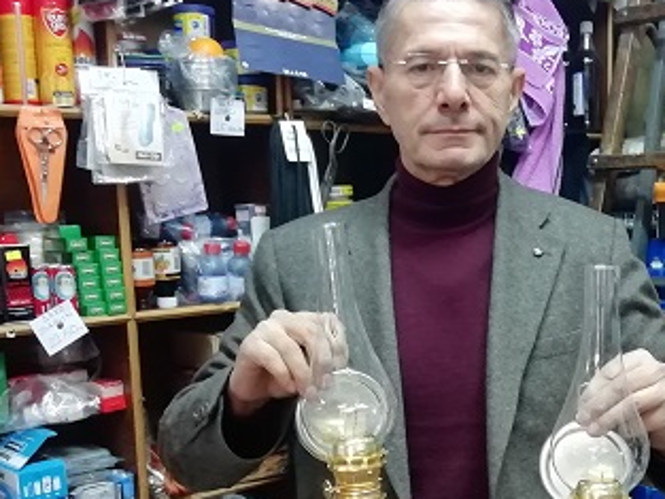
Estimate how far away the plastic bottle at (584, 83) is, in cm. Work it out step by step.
Edge pixels: (585, 20), (581, 133)
Real size ≈ 29.7 cm
Apparent size = √((585 - 581)² + (133 - 20)²) = 113 px
Focal length ≈ 960 px
Depth = focal length · real size / apparent size = 960 · 29.7 / 113 = 252.3 cm
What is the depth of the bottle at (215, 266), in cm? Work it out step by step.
Edge pixels: (210, 238), (213, 302)
Real size ≈ 11.8 cm
Apparent size = √((213 - 210)² + (302 - 238)²) = 64 px
Depth = focal length · real size / apparent size = 960 · 11.8 / 64 = 177.0 cm
